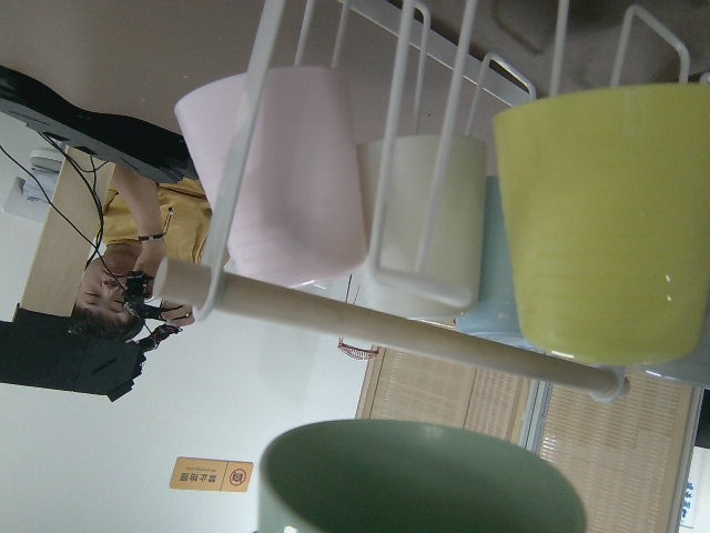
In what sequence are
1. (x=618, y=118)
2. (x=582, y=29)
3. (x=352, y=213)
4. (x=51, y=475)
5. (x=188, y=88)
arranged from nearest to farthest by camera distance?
(x=618, y=118), (x=352, y=213), (x=582, y=29), (x=188, y=88), (x=51, y=475)

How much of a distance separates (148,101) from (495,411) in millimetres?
1226

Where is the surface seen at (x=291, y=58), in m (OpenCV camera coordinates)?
(-0.045, -0.148, 0.362)

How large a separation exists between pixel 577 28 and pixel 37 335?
3.711ft

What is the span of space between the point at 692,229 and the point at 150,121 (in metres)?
0.558

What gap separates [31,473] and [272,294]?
8.371 feet

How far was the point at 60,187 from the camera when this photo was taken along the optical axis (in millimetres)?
1070

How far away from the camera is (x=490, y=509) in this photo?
17.5 cm

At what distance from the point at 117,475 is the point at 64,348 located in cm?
156.6

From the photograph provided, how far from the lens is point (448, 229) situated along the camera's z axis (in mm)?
244

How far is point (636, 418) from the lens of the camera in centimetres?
125.1

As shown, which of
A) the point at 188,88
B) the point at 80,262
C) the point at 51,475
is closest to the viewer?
the point at 188,88

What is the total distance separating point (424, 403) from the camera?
1.595 meters

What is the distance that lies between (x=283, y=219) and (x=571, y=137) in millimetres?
112

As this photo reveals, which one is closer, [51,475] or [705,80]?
[705,80]

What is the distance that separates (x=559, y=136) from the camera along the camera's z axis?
0.565 feet

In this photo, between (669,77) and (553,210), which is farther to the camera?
(669,77)

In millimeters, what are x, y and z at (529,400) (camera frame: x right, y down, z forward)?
(446, 335, 1324)

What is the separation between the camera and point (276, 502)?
14.1 centimetres

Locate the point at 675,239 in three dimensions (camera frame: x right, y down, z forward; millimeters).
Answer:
(104, -10, 168)

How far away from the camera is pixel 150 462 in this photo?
7.955 ft

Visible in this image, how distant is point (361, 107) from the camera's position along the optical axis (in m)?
0.412

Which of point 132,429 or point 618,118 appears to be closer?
point 618,118
